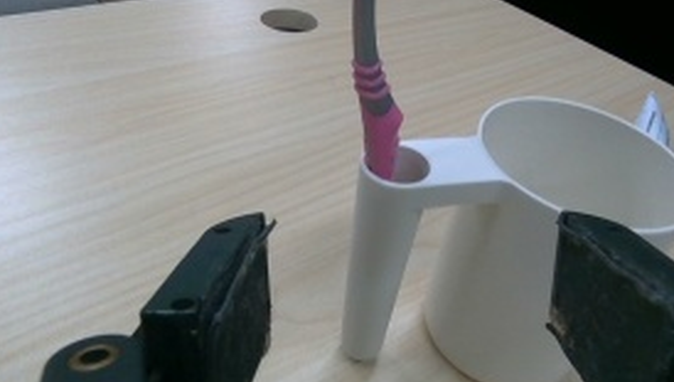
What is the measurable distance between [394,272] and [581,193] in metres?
0.10

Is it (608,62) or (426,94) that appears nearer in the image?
(426,94)

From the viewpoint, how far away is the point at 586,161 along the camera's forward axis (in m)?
0.21

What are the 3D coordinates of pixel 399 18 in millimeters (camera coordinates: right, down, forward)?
(61, -164, 512)

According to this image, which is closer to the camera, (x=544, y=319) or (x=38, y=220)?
(x=544, y=319)

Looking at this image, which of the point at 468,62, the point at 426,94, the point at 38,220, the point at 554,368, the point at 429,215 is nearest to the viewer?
the point at 554,368

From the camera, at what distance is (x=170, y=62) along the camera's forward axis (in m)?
0.39

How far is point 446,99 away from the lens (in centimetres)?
39.8

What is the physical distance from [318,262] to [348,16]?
31.3cm

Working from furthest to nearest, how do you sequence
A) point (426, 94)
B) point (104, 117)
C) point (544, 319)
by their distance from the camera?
point (426, 94)
point (104, 117)
point (544, 319)

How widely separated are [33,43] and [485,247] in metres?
0.36

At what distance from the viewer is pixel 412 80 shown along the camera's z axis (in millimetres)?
418

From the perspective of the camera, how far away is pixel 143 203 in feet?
0.91

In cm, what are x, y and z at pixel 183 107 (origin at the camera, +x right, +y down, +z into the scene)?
(-9.7, -5.3, 35.0)

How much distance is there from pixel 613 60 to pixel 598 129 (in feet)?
1.16

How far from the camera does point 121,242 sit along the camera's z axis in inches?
9.98

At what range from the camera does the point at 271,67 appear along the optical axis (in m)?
0.41

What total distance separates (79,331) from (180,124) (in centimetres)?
15.2

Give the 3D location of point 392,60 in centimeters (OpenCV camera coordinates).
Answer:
(4.6, -10.7, 44.1)

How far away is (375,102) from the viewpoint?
14.1 centimetres

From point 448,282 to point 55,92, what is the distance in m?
0.28

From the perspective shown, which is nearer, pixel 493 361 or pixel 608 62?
pixel 493 361

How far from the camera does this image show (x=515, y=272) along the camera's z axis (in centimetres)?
17.4
